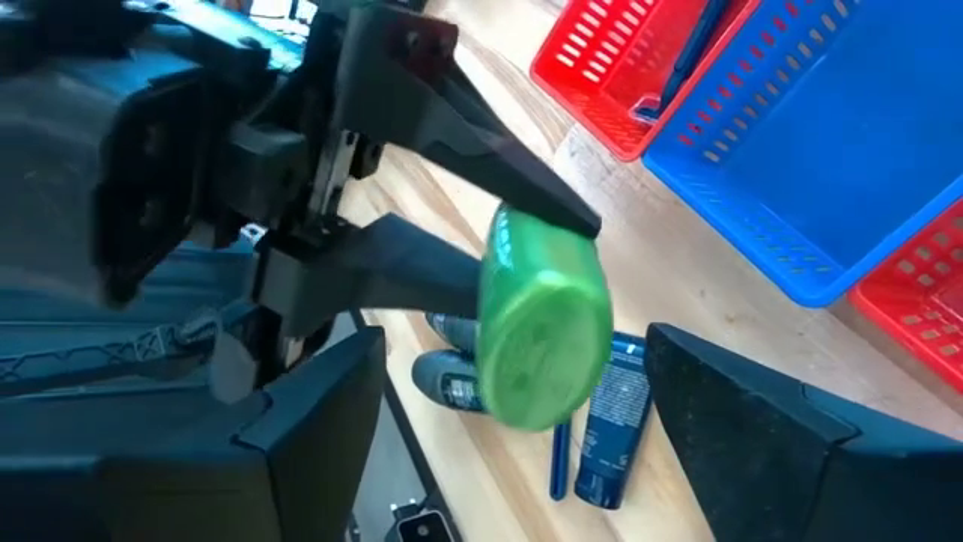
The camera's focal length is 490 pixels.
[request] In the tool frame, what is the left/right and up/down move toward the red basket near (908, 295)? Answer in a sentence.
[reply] Go 16.1 cm to the right and 2.2 cm down.
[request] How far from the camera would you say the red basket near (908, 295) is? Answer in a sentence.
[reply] It's roughly 19.4 cm from the lens.
